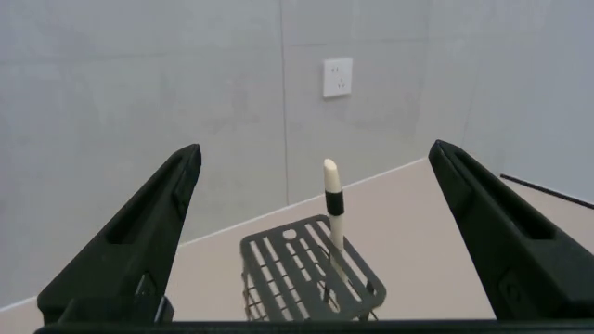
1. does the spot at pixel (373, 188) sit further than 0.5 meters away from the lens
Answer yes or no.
yes
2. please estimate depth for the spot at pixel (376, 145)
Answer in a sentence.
The spot at pixel (376, 145) is at a depth of 0.902 meters.
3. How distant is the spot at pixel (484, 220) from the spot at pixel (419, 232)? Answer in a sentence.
The straight-line distance between the spot at pixel (419, 232) and the spot at pixel (484, 220) is 0.629 meters.
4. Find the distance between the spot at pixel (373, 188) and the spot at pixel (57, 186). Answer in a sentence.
The distance of the spot at pixel (373, 188) from the spot at pixel (57, 186) is about 0.710 meters.
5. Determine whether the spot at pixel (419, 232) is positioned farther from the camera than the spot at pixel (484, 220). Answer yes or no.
yes
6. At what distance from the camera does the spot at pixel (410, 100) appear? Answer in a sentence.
The spot at pixel (410, 100) sits 0.906 meters from the camera.
